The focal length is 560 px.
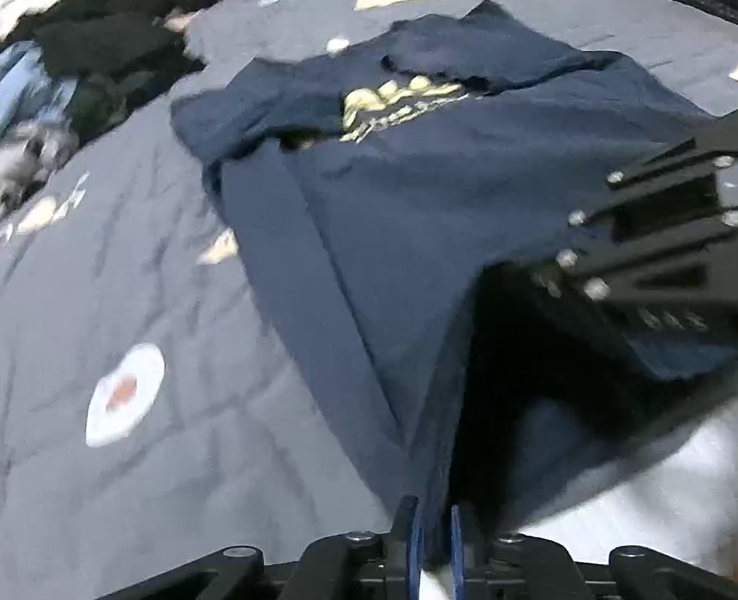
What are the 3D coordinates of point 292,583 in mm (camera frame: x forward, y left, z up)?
(80, 13, -44)

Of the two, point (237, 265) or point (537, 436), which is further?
point (237, 265)

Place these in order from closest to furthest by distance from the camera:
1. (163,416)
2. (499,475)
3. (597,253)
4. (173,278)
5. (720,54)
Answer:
(597,253) < (499,475) < (163,416) < (173,278) < (720,54)

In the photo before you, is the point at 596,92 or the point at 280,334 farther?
the point at 596,92

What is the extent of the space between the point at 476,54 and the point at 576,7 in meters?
0.276

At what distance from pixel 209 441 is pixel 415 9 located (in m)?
0.800

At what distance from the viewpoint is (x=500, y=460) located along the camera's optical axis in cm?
24.3

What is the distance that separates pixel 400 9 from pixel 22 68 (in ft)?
1.988

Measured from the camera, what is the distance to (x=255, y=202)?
429mm

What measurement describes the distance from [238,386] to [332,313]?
6.8cm

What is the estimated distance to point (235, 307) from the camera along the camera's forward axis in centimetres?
36.0

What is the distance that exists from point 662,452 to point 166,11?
155.7 cm

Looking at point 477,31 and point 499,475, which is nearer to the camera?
point 499,475

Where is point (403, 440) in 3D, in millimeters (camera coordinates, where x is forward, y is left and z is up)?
(255, -16, -65)

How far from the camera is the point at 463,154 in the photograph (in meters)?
0.400

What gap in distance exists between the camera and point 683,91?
47.1cm

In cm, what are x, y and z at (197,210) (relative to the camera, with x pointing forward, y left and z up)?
(47.1, 15.0, 8.0)

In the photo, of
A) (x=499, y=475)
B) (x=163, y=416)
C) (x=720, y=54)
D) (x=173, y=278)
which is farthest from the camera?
(x=720, y=54)

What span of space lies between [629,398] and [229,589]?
0.233 metres

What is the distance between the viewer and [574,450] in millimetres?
248

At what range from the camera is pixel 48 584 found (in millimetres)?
248

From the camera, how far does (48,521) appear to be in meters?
0.275

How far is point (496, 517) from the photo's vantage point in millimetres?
238
